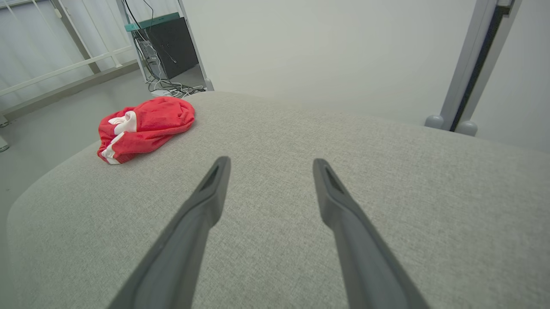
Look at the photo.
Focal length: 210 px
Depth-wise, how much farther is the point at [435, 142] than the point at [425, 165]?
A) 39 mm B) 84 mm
A)
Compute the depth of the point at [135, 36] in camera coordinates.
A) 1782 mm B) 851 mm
A)
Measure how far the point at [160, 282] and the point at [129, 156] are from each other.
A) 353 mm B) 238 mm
A)
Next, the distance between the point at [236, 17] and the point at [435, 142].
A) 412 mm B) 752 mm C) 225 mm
B)
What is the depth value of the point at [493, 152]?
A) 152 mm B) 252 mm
B)
